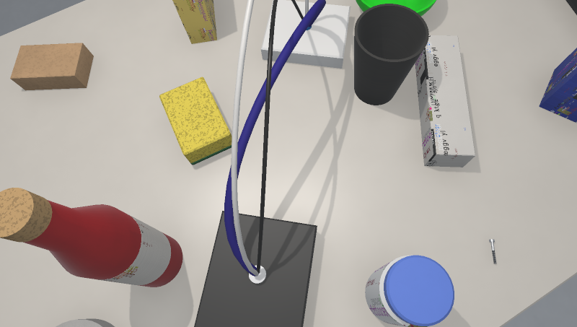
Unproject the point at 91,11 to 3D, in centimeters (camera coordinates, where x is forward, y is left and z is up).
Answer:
(58.3, 31.3, 24.1)

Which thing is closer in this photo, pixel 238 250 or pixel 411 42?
pixel 238 250

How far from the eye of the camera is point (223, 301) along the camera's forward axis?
381mm

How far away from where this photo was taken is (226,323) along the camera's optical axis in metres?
0.374

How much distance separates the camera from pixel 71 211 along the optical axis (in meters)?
0.260

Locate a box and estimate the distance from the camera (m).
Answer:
(443, 104), 0.446 m

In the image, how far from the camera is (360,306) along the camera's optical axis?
1.321 feet

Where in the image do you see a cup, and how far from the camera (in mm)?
(386, 42), 464 mm

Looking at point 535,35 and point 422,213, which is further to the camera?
point 535,35

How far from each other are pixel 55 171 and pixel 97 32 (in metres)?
0.228

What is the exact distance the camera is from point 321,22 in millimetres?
519

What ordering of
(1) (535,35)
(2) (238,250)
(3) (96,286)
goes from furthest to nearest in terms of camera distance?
(1) (535,35) → (3) (96,286) → (2) (238,250)

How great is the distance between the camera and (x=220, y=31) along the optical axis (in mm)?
555

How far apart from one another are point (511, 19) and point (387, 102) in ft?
0.786

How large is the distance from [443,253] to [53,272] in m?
0.455

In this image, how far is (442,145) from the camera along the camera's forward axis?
0.426 m

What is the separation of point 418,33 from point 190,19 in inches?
11.91

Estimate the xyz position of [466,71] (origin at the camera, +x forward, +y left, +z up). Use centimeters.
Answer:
(50.7, -25.0, 12.9)

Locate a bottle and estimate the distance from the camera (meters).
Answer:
[87,238], 0.269 meters

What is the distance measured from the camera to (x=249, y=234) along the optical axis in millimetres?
406
